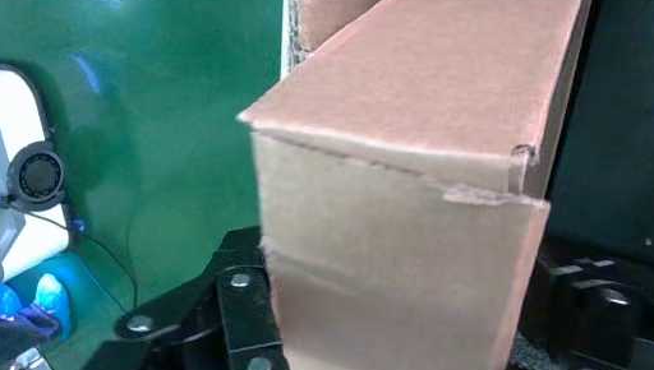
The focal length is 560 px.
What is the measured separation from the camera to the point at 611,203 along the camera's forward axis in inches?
15.24

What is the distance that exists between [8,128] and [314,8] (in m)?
1.73

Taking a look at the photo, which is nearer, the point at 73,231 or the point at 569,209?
the point at 569,209

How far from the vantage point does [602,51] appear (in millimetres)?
351

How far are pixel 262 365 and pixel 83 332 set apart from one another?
2153 millimetres

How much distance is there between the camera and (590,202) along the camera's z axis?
0.39 metres

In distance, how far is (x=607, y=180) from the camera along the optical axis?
382 millimetres

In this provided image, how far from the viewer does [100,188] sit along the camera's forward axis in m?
1.71

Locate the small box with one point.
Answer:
[413,183]

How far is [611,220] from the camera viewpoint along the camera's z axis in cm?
39.2

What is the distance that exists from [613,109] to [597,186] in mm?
58

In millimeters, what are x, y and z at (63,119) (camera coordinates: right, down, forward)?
(-761, -189, 1654)

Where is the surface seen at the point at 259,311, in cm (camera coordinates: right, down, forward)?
(-1.4, 2.6, 11.4)

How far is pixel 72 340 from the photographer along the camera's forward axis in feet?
6.69

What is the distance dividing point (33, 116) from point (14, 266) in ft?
1.49

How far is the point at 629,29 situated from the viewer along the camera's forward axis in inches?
13.33

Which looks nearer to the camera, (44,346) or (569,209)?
(569,209)
